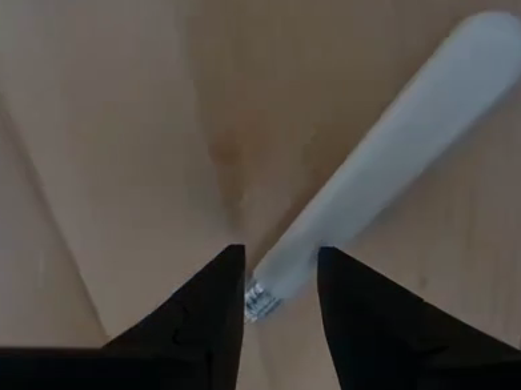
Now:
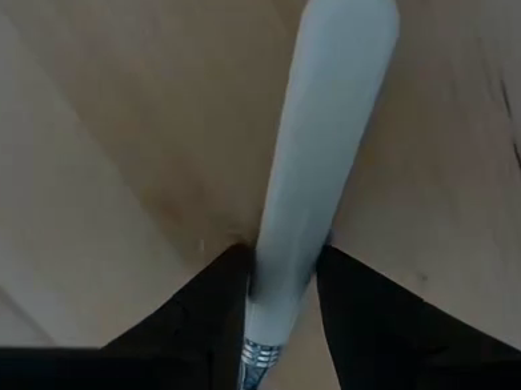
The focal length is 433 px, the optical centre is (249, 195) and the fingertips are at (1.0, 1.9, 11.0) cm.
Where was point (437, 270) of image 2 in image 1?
[432, 274]
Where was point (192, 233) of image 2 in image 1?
[243, 186]
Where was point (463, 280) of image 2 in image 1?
[449, 287]
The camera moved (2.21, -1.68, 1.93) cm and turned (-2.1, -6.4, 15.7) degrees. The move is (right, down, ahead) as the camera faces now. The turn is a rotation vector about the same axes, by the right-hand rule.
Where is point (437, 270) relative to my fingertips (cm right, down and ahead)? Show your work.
Same point in image 1: (432, 274)
Lens distortion: small
Corrected for the turn = (432, 274) rotated by (2.1, 6.4, -15.7) degrees = (504, 200)
Disparity in y = 200 - 270 = -70 px
Pixels from centre = 200 - 195 = 5 px
Depth = (focal length * move down - pixels from centre * move ahead) / disparity = (433 * (-1.68) - 5 * 1.93) / (-70) = (-727.44 - 9.65) / (-70) = -737.09 / (-70) = 10.5 cm
Right of the camera = (x - centre x) * depth / focal length = (437 - 249) * 10.5 / 433 = 4.6 cm
Down from the camera = (y - centre y) * depth / focal length = (270 - 195) * 10.5 / 433 = 1.8 cm
Offset = (right, down, depth) - fingertips = (4.6, 1.8, 10.5) - (1.0, 1.9, 11.0) = (3.6, -0.1, -0.5) cm
Between the fingers? maybe
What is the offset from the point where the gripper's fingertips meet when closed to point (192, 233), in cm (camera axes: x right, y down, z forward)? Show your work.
Same point in image 1: (243, 186)
Lens distortion: small
Corrected for the turn = (243, 186) rotated by (2.1, 6.4, -15.7) degrees = (287, 166)
Disparity in x = 287 - 192 = 95 px
Pixels from centre = 287 - 249 = 38 px
Depth = (focal length * move right - pixels from centre * move ahead) / disparity = (433 * 2.21 - 38 * 1.93) / 95 = (956.93 - 73.34) / 95 = 883.59 / 95 = 9.3 cm
Right of the camera = (x - centre x) * depth / focal length = (192 - 249) * 9.3 / 433 = -1.2 cm
Down from the camera = (y - centre y) * depth / focal length = (233 - 195) * 9.3 / 433 = 0.8 cm
Offset = (right, down, depth) - fingertips = (-1.2, 0.8, 9.3) - (1.0, 1.9, 11.0) = (-2.2, -1.1, -1.7) cm
Between the fingers? maybe
